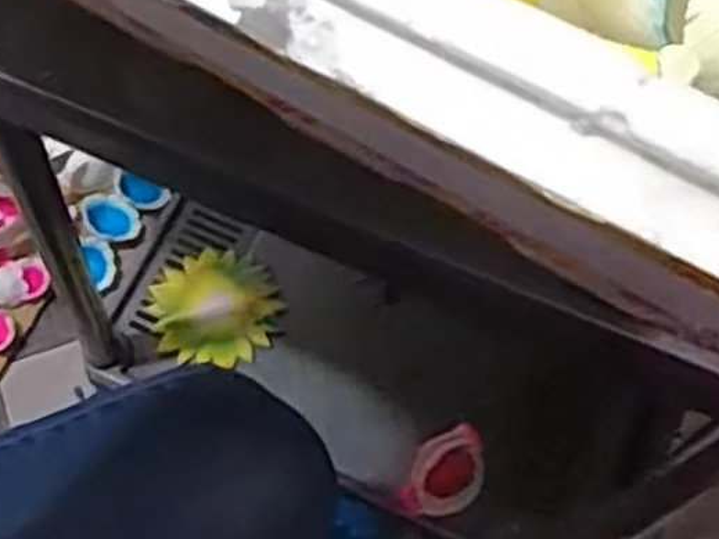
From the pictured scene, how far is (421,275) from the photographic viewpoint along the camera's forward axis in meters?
0.520

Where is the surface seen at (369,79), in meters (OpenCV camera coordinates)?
(0.002, -0.042, 0.233)

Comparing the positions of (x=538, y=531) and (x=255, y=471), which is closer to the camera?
(x=255, y=471)

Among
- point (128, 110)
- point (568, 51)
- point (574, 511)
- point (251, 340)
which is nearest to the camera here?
point (568, 51)

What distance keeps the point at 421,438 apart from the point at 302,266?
208 mm

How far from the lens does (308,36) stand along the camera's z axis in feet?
0.776

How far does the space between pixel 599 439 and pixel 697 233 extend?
0.720 meters

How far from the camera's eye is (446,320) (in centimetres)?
99.1

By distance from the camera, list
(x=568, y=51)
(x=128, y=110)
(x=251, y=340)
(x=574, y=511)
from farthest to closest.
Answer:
1. (x=251, y=340)
2. (x=574, y=511)
3. (x=128, y=110)
4. (x=568, y=51)

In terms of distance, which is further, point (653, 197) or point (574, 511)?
point (574, 511)

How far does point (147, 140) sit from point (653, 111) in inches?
14.09

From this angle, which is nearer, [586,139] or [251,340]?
[586,139]

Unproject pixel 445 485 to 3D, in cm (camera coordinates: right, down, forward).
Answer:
(7.2, 18.4, 92.1)

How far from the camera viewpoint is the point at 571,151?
0.226 meters

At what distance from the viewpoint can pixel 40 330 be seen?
1.036 meters

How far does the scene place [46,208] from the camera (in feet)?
3.342

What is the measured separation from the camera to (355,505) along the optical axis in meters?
0.935

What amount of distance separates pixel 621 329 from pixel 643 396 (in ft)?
1.439

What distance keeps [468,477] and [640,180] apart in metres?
0.724

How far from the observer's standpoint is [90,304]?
3.317ft

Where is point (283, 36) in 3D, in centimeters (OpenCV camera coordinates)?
(-1.7, -5.3, 23.8)

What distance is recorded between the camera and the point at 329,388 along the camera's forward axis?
38.86 inches

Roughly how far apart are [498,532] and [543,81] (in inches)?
30.24
